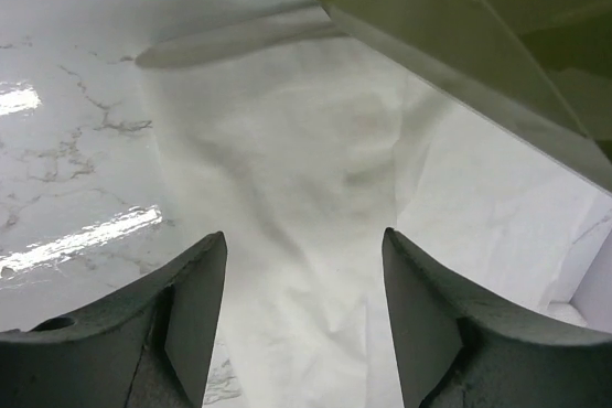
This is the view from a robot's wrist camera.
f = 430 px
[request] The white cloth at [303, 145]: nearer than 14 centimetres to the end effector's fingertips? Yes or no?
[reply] yes
